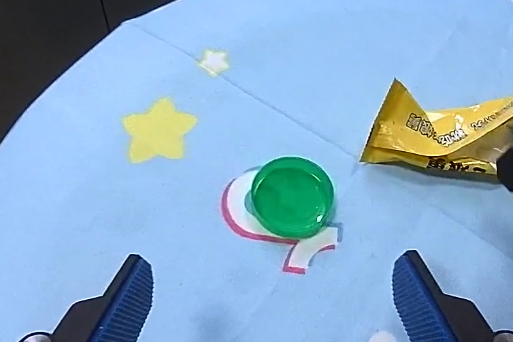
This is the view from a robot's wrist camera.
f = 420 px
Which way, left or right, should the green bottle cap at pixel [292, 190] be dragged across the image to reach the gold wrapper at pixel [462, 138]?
right

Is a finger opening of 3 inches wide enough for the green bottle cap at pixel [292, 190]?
Yes

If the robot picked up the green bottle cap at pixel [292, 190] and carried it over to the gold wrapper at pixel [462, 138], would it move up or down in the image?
up

